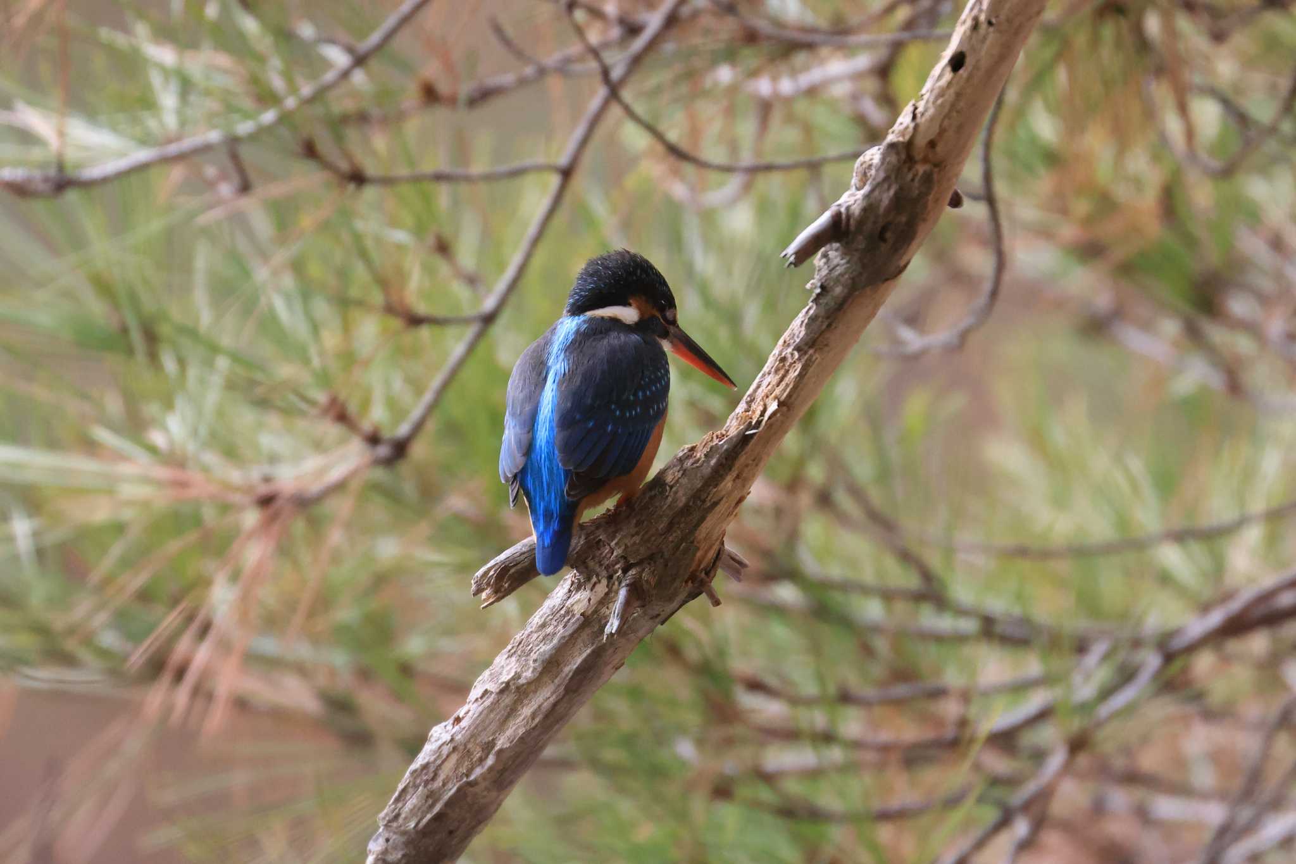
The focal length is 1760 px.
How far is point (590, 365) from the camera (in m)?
0.663
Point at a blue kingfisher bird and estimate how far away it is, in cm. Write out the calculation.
Pixel: (592, 399)
Edge pixels: (535, 565), (647, 259)
Size in the image = √((647 − 535)² + (565 − 259)²) = 326 px
True size ≈ 12.3 cm
Distance from the camera = focal length × true size / size in the image = 1760 × 12.3 / 326 = 66.4 cm
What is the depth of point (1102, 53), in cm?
93.8
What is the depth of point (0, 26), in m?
0.848
